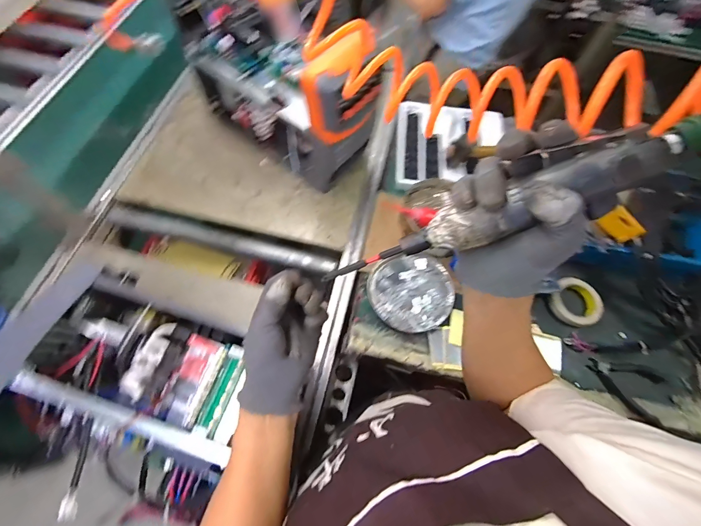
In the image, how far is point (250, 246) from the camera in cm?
82.4

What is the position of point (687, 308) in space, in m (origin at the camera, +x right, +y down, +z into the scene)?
(0.795, 0.107, 0.783)

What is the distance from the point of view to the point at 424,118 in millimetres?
980

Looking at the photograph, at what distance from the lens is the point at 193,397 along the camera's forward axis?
48.7 centimetres

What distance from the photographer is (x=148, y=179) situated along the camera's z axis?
0.833 metres

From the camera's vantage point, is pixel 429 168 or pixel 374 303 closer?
pixel 374 303

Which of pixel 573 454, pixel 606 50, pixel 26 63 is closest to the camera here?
pixel 573 454

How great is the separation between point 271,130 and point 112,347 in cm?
58.3

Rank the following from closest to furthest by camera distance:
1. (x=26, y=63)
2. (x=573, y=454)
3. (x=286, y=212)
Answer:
(x=573, y=454), (x=286, y=212), (x=26, y=63)

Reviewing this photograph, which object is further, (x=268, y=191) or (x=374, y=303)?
(x=268, y=191)

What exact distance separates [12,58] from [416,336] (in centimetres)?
158.9

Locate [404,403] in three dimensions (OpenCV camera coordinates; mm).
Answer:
(55, 145, 342)

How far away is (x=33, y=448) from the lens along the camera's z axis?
53.4 centimetres

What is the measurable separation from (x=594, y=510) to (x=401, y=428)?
5.43 inches

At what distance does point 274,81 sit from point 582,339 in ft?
2.956

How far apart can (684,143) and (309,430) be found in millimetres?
665

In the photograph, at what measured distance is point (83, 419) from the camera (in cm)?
49.0

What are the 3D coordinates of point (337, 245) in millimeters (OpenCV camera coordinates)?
(-34, -45, 851)

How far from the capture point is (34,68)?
1174mm

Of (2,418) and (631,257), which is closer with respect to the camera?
(2,418)

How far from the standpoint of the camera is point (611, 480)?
7.96 inches

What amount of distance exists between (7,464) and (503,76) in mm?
833

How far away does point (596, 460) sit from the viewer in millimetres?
215
